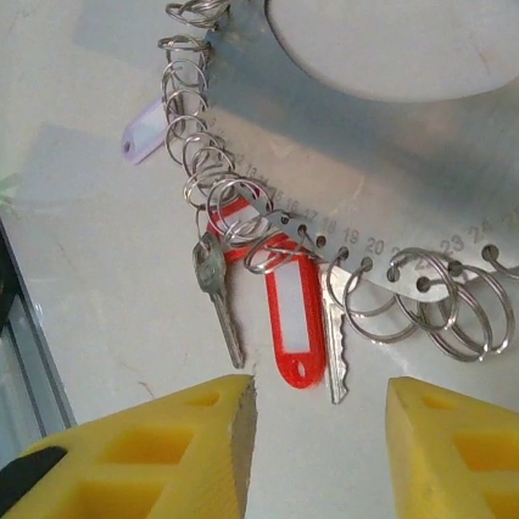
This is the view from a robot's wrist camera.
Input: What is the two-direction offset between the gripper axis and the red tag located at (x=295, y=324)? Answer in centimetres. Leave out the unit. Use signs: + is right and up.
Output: (-0.8, -2.8)
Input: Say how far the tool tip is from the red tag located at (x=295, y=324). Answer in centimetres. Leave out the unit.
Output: 6.5
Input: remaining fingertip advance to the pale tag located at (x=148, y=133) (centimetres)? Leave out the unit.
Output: 16.0
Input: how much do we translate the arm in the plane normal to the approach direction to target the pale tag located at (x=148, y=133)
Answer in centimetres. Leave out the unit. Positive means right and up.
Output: (-8.5, +0.8)
